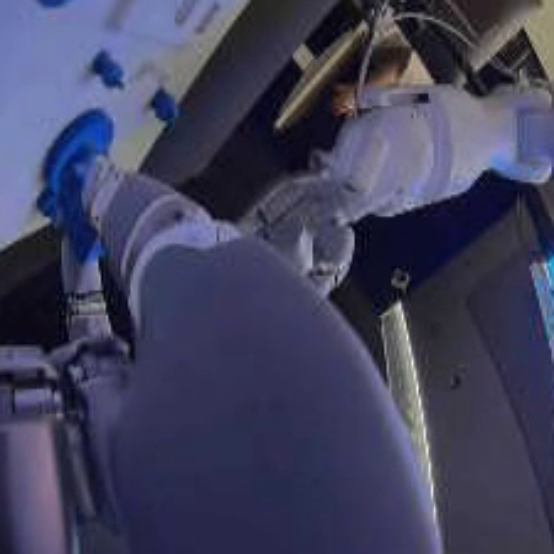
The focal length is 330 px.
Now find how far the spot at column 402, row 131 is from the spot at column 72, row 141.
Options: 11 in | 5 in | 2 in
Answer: 11 in
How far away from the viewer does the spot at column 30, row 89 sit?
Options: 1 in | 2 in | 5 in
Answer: 5 in
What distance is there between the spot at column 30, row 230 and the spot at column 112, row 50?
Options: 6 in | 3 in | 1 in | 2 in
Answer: 6 in
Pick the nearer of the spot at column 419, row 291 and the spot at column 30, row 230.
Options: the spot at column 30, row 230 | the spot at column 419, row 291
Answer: the spot at column 30, row 230
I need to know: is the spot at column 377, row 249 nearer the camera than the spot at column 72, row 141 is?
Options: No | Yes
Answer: No
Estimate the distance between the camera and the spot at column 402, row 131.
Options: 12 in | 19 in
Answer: 12 in
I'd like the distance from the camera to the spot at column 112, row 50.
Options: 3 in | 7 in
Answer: 7 in
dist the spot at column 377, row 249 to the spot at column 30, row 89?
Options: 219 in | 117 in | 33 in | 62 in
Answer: 117 in
